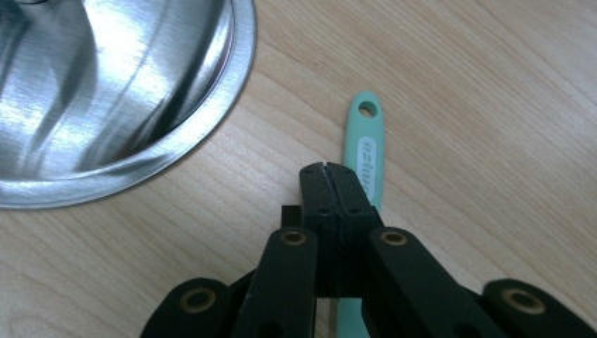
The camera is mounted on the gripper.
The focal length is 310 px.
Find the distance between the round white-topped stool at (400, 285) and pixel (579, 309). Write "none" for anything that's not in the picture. none
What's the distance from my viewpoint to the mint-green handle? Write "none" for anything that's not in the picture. ~11.6 centimeters.
